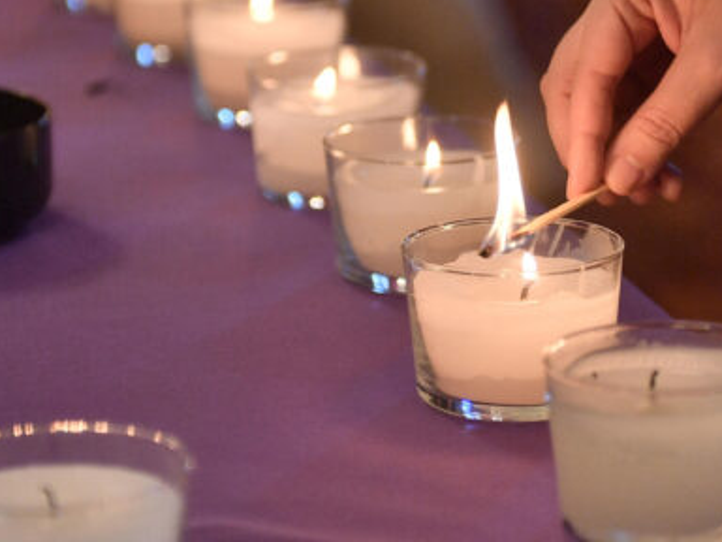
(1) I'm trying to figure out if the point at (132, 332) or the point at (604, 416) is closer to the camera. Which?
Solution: point at (604, 416)
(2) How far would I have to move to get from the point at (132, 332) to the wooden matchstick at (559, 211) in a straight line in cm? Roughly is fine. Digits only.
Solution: 17
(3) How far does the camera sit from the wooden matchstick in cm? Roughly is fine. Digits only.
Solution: 94
